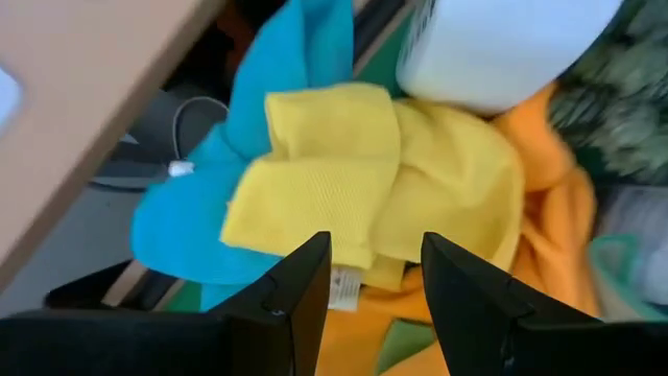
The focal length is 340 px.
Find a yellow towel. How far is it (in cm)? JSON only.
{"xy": [381, 171], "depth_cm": 18.9}
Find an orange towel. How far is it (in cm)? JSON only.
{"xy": [550, 266], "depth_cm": 19.8}
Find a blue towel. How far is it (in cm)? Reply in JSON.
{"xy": [297, 59], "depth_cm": 23.4}
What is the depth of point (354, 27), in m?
0.255
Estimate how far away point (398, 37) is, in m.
0.259
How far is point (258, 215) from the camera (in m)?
0.197
